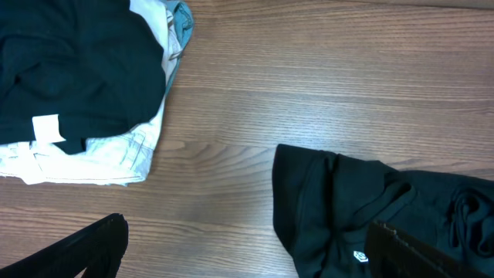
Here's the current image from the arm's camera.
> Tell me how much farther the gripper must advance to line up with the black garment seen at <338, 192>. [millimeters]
The approach-axis offset between the TCP and the black garment seen at <338, 192> is 202 mm.
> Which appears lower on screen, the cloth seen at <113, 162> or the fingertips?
In the 2D image, the fingertips appear lower than the cloth seen at <113, 162>.
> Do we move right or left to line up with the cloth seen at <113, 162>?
The side of the gripper that the cloth seen at <113, 162> is on is the left.
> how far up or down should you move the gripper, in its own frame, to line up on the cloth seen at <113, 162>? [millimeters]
The gripper's vertical error to the cloth seen at <113, 162>, expressed in its own frame, is 88 mm down.
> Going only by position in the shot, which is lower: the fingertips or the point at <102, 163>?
The fingertips are lower in the shot.
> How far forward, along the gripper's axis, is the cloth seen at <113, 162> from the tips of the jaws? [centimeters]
The along-axis distance from the fingertips to the cloth seen at <113, 162> works out to 19.2 cm.
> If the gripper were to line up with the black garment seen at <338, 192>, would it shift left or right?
In this image, the black garment seen at <338, 192> sits on the gripper's right.
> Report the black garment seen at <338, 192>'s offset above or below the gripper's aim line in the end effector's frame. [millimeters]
The TCP, moving up or down in the gripper frame to center on the black garment seen at <338, 192>, needs to go 142 mm down.
